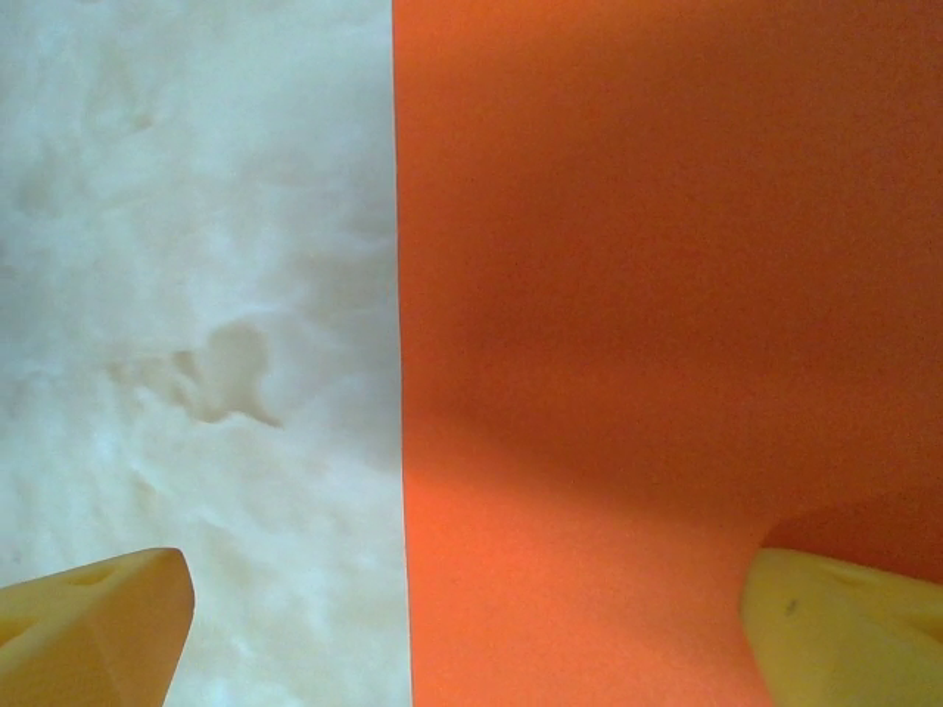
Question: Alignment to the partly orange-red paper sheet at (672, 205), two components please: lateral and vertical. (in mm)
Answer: 32 mm right, then 54 mm up

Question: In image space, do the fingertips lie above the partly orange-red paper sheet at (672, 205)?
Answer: no

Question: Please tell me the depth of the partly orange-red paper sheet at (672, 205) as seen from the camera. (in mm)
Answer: roughly 94 mm

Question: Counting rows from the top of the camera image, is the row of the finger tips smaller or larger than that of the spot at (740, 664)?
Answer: smaller

